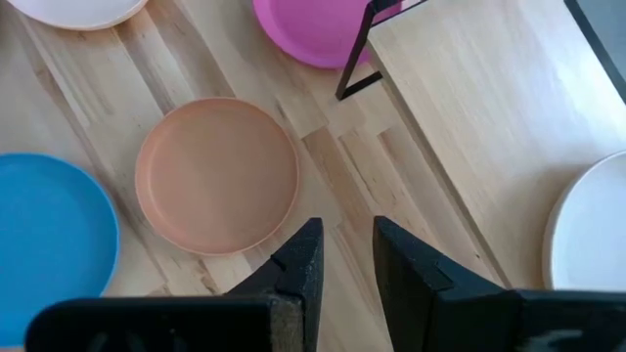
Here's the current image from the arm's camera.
fingertips nearer the blue plate @ (60, 231) or the beige plate @ (216, 175):
the beige plate
Up/down to aim the jaws at the pink plate @ (309, 25) (camera frame):
up
the pink plate @ (309, 25) horizontal side vs hand:
left
fingertips to the pink plate @ (309, 25) along approach axis:
370 mm
